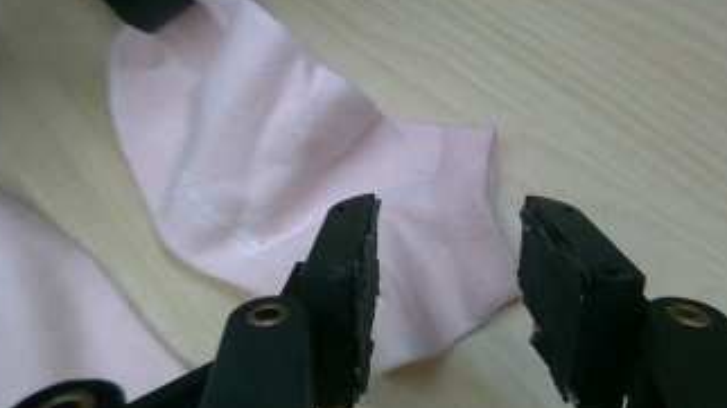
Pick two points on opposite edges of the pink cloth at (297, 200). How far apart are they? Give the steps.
Actual span: about 7.9 cm
Edge pixels: (250, 290), (356, 91)
Apparent span = sqrt((356 - 250)^2 + (290 - 91)^2) = 225 px
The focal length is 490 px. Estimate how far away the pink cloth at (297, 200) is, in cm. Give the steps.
Distance from the camera = focal length * actual span / apparent span = 490 * 7.9 / 225 = 17.2 cm
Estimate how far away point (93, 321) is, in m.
0.16
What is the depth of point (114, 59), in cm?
21.5
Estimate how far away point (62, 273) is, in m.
0.17
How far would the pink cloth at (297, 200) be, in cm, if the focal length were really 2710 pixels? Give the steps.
Distance from the camera = focal length * actual span / apparent span = 2710 * 7.9 / 225 = 95.2 cm
